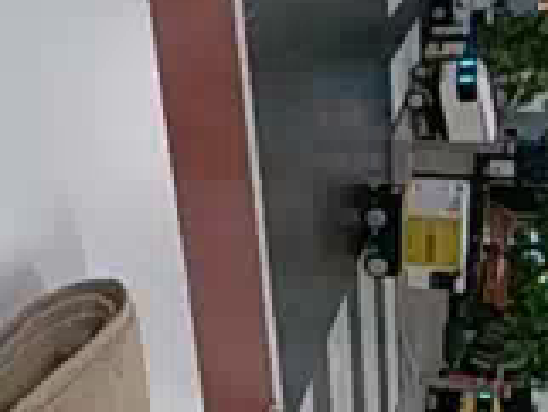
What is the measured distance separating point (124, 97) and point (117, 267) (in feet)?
0.319

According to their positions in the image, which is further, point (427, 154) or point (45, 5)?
point (427, 154)

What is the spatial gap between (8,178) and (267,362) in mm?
3450

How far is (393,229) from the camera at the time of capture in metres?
5.584

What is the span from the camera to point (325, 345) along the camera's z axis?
470.9 cm

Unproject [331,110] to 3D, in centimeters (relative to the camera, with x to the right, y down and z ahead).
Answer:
(33.2, -58.9, 467.0)

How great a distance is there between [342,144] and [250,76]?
1.787 metres

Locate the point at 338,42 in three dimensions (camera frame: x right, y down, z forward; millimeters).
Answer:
(390, -1039, 4805)

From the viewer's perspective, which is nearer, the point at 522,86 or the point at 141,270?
the point at 141,270

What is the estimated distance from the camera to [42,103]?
0.334 metres

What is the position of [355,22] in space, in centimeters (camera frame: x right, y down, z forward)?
(54.6, -128.4, 529.0)

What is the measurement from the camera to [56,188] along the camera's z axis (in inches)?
13.77

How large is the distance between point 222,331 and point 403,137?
4.226 metres

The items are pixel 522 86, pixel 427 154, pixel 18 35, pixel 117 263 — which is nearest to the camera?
pixel 18 35

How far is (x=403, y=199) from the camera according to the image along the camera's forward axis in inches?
219.26

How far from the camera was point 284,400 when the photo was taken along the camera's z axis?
3.973 m

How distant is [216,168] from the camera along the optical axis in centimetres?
294.4

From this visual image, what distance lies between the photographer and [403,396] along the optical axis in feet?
24.676

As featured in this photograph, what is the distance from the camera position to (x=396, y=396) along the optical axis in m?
7.257

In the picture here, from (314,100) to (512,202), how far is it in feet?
29.011

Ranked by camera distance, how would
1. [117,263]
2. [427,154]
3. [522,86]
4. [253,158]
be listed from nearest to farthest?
[117,263], [253,158], [427,154], [522,86]

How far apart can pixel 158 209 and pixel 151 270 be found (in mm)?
38

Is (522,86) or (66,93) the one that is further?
(522,86)
